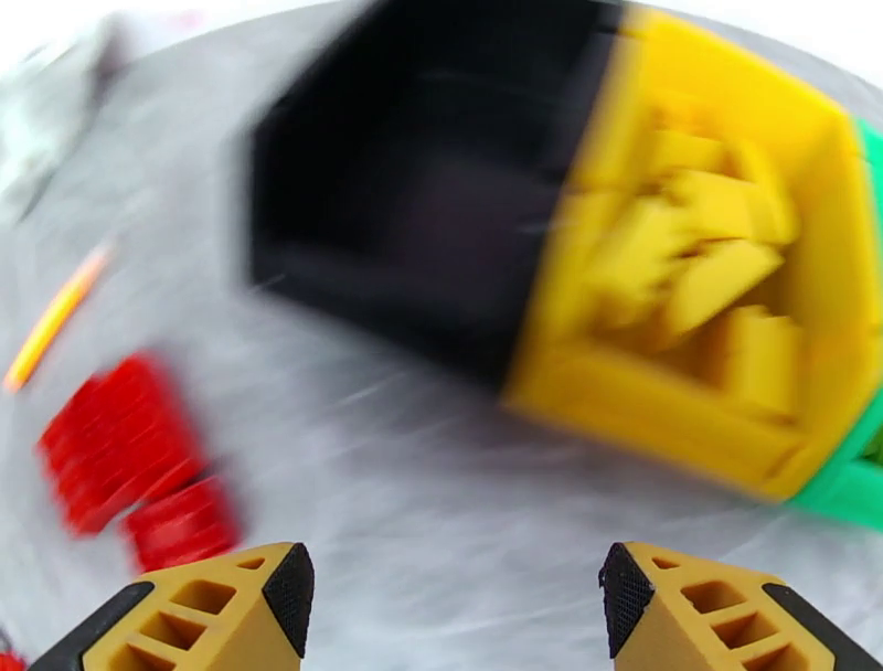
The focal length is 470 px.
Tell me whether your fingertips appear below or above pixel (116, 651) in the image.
In the image, the fingertips are above pixel (116, 651).
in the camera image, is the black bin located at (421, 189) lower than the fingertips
No.
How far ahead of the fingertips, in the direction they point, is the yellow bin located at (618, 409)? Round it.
Roughly 6 cm.
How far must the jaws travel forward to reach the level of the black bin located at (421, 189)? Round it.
About 17 cm.
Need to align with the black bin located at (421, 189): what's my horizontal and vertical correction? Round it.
That's 2 cm to the left and 5 cm up.
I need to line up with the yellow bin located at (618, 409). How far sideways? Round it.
I'd say 5 cm to the right.
